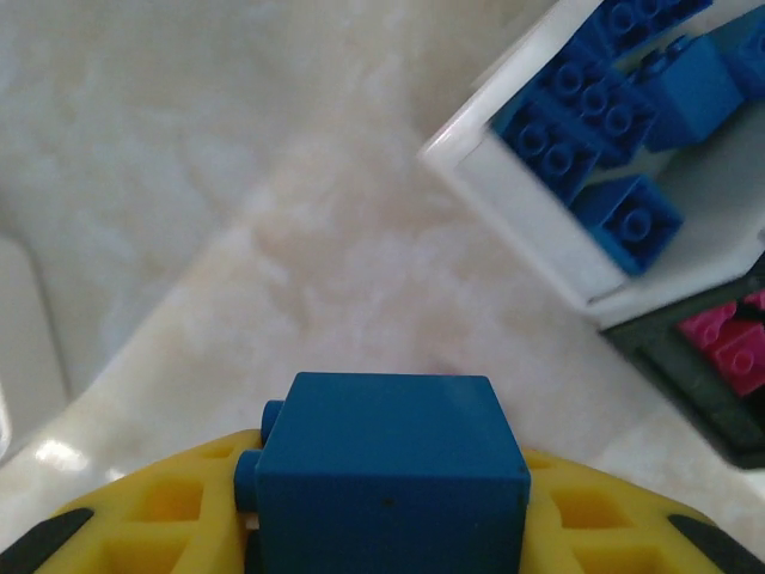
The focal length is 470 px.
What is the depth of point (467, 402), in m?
0.084
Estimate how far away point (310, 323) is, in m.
0.225
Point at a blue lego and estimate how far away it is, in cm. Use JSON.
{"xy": [389, 472], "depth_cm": 6.6}
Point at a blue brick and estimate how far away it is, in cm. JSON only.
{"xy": [625, 212], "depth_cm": 20.9}
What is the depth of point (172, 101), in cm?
20.4
